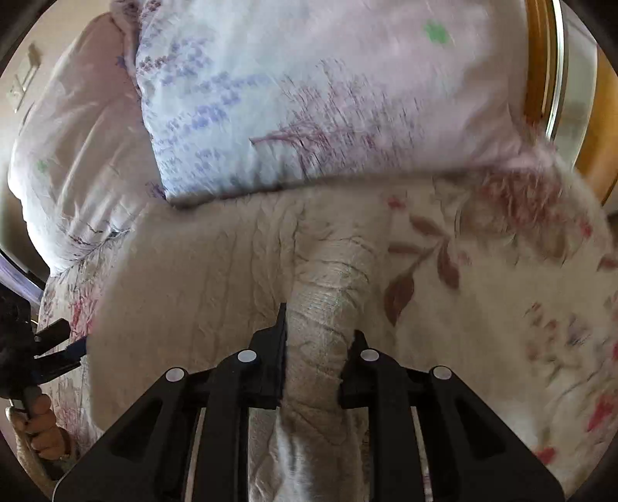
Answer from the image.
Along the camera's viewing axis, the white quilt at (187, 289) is 14 cm out.
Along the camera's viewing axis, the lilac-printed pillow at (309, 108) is 15 cm out.
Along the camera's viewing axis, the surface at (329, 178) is 21 cm out.
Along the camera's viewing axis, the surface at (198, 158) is 19 cm out.
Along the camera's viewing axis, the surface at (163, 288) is 14 cm out.
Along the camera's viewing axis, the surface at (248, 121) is 17 cm out.
